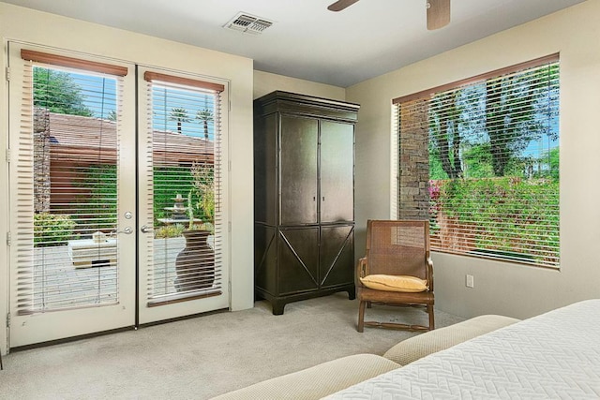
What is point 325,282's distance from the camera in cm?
421

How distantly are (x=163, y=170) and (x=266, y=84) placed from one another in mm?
1749

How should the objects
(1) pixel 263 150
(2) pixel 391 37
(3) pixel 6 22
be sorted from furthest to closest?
(1) pixel 263 150 → (2) pixel 391 37 → (3) pixel 6 22

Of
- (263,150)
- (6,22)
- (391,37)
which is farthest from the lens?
(263,150)

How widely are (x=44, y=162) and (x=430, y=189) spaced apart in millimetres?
3669

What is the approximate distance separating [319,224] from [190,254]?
1.41m

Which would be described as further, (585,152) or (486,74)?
(486,74)

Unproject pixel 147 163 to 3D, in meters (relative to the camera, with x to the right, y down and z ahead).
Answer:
(-1.41, -0.34, 3.44)

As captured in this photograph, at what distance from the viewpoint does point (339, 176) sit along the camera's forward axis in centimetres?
435

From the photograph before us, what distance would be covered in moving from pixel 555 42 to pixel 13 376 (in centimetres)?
470

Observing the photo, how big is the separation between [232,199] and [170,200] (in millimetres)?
630

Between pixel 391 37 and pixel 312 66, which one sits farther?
pixel 312 66

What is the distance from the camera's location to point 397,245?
12.6ft

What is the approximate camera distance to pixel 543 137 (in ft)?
10.4

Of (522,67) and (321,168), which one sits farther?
(321,168)

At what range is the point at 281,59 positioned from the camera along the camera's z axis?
4047 mm

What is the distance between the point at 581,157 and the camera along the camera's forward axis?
288 centimetres

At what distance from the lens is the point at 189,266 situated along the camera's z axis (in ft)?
12.0

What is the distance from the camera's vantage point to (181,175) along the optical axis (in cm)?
362

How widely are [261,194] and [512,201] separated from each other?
249cm

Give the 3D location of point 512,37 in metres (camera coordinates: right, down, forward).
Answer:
(1.88, -1.45, 3.30)

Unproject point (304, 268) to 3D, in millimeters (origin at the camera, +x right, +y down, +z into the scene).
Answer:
(46, 745, 4051)

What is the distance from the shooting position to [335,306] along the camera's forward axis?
411 cm
